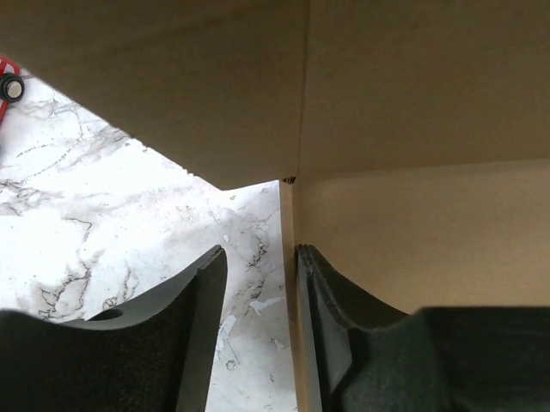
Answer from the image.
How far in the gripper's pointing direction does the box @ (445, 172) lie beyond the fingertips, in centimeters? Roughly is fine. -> 5 cm
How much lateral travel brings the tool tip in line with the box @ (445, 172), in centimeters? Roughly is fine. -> right 10 cm
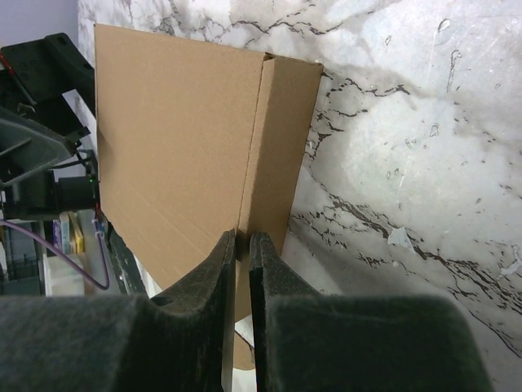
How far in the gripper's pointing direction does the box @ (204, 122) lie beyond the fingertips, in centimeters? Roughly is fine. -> 4 cm
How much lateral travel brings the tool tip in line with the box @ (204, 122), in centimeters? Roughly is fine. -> left 2 cm
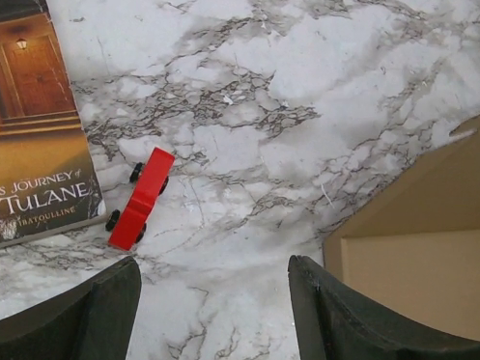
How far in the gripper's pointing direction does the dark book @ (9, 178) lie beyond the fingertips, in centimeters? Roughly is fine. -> 9 cm
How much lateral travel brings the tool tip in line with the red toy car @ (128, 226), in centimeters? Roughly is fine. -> left 6 cm
